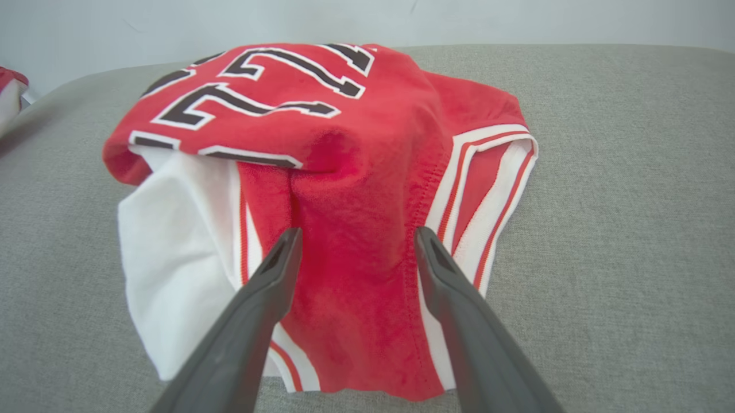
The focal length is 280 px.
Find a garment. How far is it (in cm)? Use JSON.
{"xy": [317, 138], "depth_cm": 9.7}
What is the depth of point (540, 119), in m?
0.22
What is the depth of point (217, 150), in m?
0.10
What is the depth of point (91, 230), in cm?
20.4
